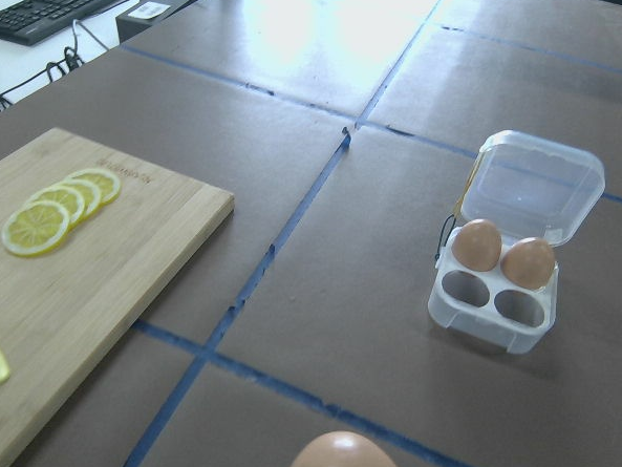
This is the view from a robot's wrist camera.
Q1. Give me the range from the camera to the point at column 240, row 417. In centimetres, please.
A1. 35.5 centimetres.

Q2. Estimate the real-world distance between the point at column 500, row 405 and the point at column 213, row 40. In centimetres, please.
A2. 70.0 centimetres.

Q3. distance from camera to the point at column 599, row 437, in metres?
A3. 0.367 metres.

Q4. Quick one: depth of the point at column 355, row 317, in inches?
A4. 16.9 inches.

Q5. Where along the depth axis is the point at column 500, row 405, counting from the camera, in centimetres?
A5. 37.9 centimetres.

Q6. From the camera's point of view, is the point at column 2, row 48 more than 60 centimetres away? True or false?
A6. True.

